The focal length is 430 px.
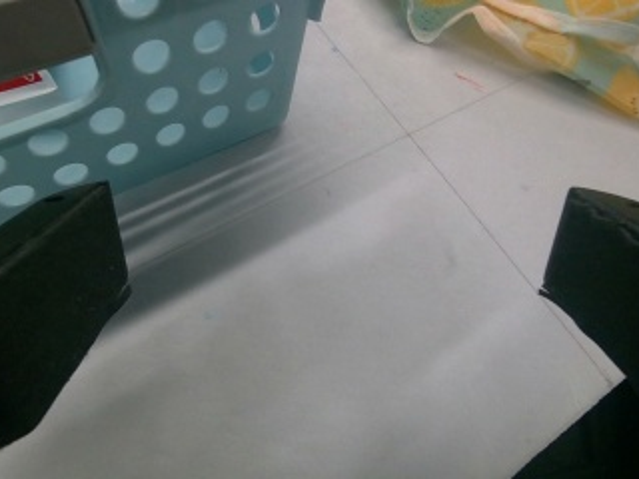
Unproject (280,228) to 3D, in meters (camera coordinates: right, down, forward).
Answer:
(-0.013, -0.004, 0.142)

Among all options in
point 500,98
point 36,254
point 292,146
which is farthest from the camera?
point 500,98

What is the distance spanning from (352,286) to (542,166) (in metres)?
0.092

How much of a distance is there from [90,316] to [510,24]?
0.194m

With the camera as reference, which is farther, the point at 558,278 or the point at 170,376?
the point at 170,376

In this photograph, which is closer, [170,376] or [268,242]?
[170,376]

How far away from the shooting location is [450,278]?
0.470 ft

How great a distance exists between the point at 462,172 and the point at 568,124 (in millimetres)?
57

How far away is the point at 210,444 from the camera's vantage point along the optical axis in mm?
113

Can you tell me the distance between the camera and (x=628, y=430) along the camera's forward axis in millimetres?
131

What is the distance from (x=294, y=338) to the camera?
0.419ft

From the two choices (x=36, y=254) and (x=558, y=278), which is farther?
(x=558, y=278)

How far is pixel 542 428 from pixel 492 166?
0.298ft

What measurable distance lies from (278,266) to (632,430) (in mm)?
116

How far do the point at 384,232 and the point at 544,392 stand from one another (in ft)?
0.224

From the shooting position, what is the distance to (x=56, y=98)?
0.134 meters

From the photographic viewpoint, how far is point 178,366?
0.120m

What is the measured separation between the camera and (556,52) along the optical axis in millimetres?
187

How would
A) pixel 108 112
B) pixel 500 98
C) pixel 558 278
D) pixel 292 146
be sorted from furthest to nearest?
pixel 500 98 → pixel 292 146 → pixel 108 112 → pixel 558 278

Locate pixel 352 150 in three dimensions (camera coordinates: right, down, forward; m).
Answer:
(0.012, -0.033, 0.159)

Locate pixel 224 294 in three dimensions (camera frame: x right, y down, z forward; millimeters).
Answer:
(-29, 17, 130)

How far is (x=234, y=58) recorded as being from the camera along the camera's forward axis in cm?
11.2

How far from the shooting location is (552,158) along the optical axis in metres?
0.172
